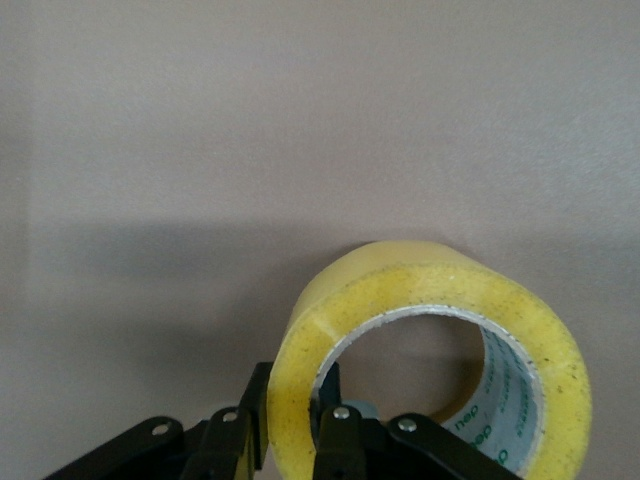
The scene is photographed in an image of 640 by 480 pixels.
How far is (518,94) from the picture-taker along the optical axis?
0.573 ft

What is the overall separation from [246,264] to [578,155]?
16.4 centimetres

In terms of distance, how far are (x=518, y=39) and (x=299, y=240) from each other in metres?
0.137

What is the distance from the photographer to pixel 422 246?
16.2 centimetres

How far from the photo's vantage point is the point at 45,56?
211 mm

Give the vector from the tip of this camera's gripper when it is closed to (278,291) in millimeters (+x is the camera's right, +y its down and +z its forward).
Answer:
(-11, -34, 33)

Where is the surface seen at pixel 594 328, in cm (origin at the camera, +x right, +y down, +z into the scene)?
(12.4, 4.0, 17.5)

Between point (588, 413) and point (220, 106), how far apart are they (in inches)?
7.90

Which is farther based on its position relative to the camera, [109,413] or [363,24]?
[109,413]

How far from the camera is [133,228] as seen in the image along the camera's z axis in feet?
0.680

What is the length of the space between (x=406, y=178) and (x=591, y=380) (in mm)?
126

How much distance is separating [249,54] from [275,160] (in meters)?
0.054

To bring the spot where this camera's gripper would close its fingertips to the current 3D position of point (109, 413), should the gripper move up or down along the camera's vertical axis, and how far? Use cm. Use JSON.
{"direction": "down", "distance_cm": 3.7}

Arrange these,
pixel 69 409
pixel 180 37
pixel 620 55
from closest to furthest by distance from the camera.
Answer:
pixel 620 55, pixel 180 37, pixel 69 409

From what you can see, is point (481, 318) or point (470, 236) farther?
point (470, 236)

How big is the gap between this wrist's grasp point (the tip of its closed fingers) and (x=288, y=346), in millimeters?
41

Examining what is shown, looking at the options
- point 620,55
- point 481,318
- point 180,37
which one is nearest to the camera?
point 481,318

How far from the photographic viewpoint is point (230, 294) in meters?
0.201

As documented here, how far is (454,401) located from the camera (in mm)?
185

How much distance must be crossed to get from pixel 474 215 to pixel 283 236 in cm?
9.2

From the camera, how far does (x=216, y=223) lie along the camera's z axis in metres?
0.200

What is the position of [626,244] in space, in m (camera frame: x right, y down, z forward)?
(0.136, 0.001, 0.171)

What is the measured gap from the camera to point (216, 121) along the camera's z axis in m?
0.197

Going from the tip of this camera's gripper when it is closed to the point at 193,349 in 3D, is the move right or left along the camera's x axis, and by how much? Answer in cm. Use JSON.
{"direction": "left", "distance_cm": 5.8}

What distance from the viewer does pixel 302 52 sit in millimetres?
188

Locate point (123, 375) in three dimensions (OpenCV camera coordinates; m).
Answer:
(-0.110, 0.074, 0.213)
